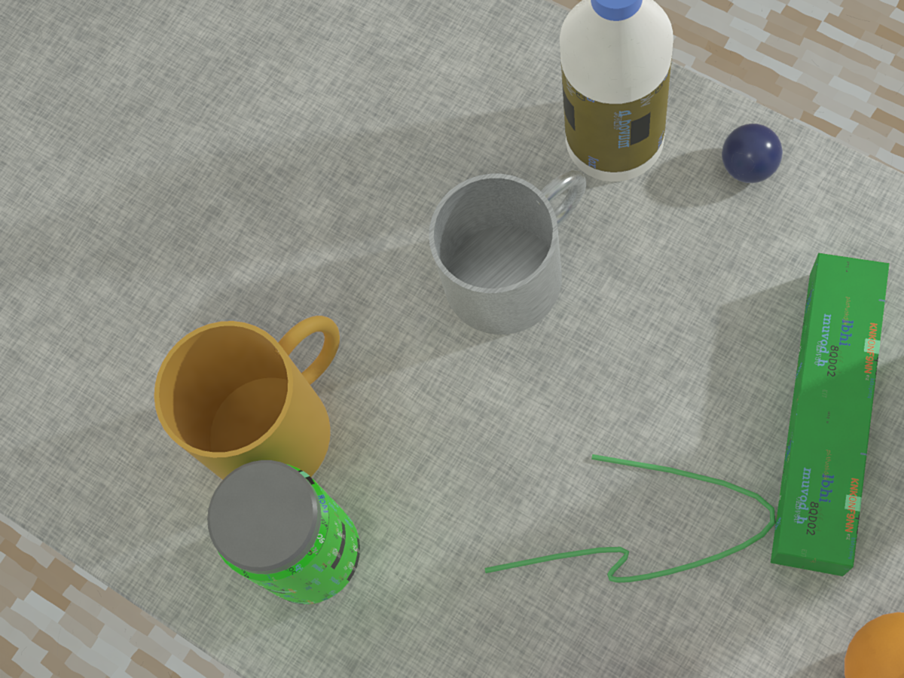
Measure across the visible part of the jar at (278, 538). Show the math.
Real span ≈ 6.5 cm
Edge pixels: (242, 575), (325, 492)
Apparent span = sqrt((325 - 242)^2 + (575 - 492)^2) = 117 px
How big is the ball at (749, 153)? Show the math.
Real span ≈ 3.9 cm
Edge pixels: (722, 153), (782, 153)
Apparent span = 782 - 722 = 60 px
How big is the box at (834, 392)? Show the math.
Real span ≈ 19.8 cm
Edge pixels: (811, 569), (853, 257)
Apparent span = sqrt((853 - 811)^2 + (569 - 257)^2) = 315 px
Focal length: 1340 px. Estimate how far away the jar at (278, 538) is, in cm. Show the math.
Depth = focal length * real span / apparent span = 1340 * 6.5 / 117 = 74.4 cm
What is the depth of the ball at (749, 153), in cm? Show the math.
Depth = focal length * real span / apparent span = 1340 * 3.9 / 60 = 87.1 cm
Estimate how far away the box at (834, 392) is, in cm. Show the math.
Depth = focal length * real span / apparent span = 1340 * 19.8 / 315 = 84.2 cm
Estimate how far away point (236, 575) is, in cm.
86.7
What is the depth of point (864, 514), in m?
0.837
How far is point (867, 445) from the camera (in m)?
0.811
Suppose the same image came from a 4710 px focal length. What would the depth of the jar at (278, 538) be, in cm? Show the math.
Depth = focal length * real span / apparent span = 4710 * 6.5 / 117 = 261.7 cm
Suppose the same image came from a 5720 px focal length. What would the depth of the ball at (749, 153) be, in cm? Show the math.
Depth = focal length * real span / apparent span = 5720 * 3.9 / 60 = 371.8 cm
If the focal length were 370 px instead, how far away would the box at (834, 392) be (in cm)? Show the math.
Depth = focal length * real span / apparent span = 370 * 19.8 / 315 = 23.3 cm
